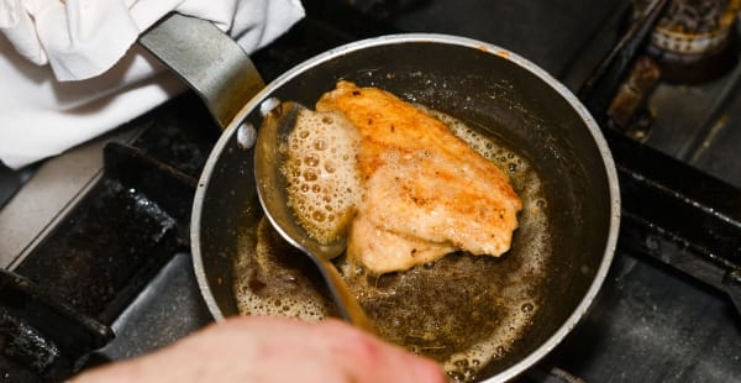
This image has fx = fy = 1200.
viewer distance to the pan handle at pixel (205, 63)	541 mm
viewer distance to the metal spoon	554 mm
depth excess of point (103, 92) over the spoon handle at pixel (343, 297)	96 mm
camera-to-point (453, 220) distance	550 mm
